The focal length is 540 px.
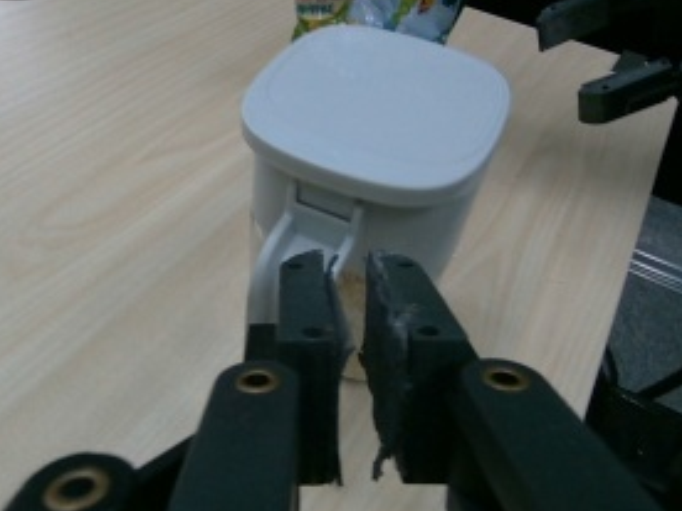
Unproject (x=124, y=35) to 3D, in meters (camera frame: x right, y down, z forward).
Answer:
(-0.161, -0.164, 0.388)

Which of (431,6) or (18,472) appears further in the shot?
(431,6)

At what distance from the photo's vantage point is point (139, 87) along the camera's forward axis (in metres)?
0.345

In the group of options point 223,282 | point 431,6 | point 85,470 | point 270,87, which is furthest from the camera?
point 431,6

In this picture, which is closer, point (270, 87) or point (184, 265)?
point (270, 87)

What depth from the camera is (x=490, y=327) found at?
254 mm

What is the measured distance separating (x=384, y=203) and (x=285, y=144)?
30mm

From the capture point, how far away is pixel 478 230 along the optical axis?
29.7 cm

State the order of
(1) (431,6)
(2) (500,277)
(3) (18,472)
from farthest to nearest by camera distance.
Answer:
(1) (431,6) → (2) (500,277) → (3) (18,472)

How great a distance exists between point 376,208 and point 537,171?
0.744 ft

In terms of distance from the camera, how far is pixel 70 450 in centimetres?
18.7

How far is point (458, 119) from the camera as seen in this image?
159 millimetres

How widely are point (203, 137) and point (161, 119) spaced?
0.032 metres

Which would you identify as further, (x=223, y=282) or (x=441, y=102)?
(x=223, y=282)

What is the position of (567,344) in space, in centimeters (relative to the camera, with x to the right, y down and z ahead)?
(10.4, 4.1, 25.5)

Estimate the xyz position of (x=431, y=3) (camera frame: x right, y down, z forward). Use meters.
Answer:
(0.052, -0.147, 0.315)

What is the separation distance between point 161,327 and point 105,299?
3.0 centimetres

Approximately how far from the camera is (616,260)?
299mm

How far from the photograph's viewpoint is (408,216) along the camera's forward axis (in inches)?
5.93

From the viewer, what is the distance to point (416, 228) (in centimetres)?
15.4

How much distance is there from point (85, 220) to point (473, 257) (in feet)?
0.651

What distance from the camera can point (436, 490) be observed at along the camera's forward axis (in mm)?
200

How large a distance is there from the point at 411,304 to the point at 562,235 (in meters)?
0.244
